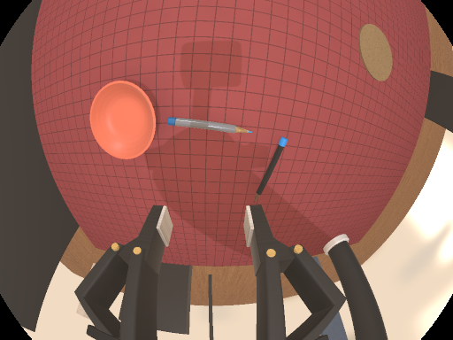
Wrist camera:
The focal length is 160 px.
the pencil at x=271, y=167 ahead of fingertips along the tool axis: 0.113 meters
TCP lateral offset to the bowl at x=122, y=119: Left by 0.120 meters
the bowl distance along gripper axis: 0.116 meters
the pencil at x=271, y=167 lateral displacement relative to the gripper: Right by 0.081 meters
